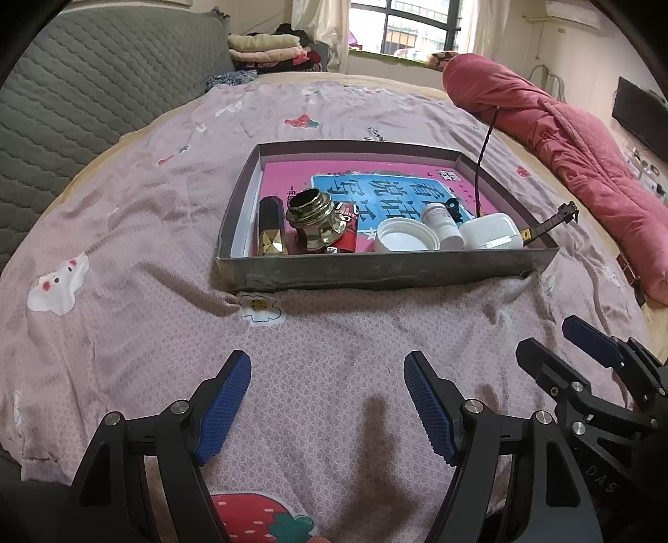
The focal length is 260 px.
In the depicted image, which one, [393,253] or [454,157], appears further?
[454,157]

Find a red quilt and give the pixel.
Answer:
(564, 138)

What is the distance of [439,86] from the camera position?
2.113 meters

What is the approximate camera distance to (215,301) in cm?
16.2

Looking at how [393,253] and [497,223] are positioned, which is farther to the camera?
[497,223]

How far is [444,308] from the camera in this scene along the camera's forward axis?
183 millimetres

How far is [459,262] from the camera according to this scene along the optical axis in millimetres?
171

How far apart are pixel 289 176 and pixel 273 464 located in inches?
11.29

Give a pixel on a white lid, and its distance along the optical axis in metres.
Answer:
[403,238], 0.196 metres

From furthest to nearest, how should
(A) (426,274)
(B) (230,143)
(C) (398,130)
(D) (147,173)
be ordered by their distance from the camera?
(C) (398,130), (B) (230,143), (D) (147,173), (A) (426,274)

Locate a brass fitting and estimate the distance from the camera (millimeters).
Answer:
[315, 217], 177 millimeters

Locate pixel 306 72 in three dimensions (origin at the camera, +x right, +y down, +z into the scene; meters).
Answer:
(-0.153, -1.413, 1.260)

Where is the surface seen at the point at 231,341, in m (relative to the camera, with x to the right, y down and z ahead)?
(-0.062, 0.034, 0.151)

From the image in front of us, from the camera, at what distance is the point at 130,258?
0.582 ft

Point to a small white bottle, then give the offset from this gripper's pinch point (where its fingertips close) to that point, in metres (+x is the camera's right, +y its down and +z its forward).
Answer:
[441, 219], offset (0.093, -0.090, 0.065)

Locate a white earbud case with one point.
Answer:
(491,232)

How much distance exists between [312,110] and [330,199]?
462 millimetres

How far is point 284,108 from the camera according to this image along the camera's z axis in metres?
0.496

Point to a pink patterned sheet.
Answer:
[125, 234]

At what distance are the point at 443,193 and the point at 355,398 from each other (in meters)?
0.259

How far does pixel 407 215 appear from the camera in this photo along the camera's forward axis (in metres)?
0.238

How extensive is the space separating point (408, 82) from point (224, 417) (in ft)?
10.566

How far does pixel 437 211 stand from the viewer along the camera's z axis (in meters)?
0.201
